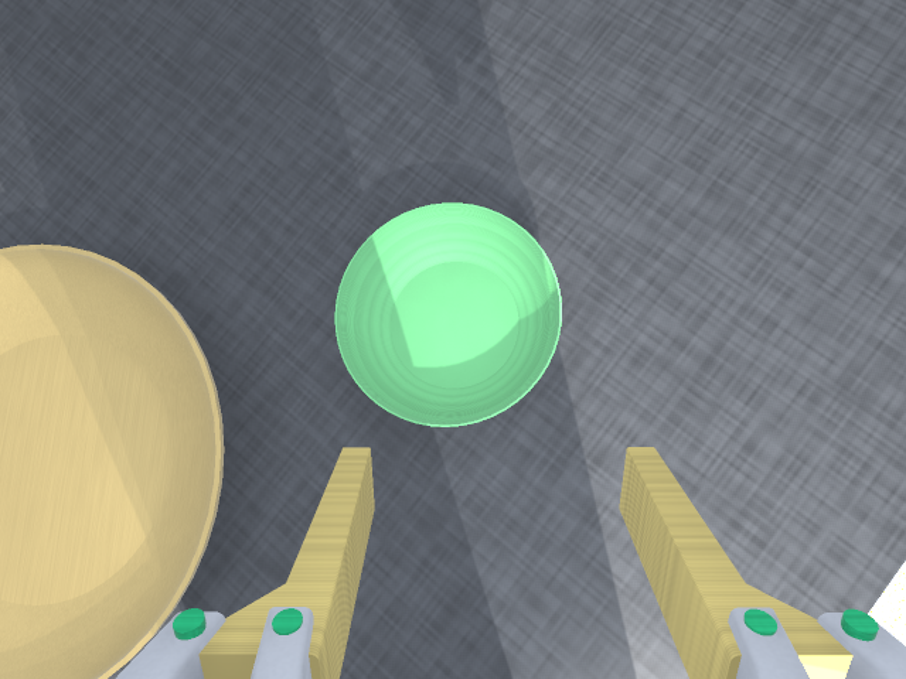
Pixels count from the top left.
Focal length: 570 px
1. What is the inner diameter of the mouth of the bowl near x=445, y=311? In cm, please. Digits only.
12
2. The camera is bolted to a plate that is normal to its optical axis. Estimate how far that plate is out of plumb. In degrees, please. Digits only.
78
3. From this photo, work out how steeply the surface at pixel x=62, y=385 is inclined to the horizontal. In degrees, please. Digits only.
0
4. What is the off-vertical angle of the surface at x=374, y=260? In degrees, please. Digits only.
28
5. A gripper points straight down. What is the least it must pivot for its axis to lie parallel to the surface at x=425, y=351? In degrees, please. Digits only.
90
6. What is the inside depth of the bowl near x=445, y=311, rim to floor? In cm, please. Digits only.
4
